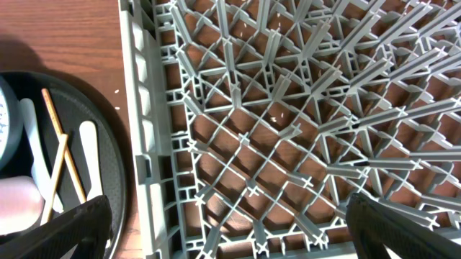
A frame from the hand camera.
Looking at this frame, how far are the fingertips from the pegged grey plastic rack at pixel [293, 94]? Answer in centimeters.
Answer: Roughly 25.2 cm
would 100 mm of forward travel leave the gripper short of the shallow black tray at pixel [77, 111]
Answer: Yes
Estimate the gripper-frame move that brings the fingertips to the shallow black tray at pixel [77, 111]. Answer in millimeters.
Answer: Left 222 mm / down 46 mm / forward 246 mm
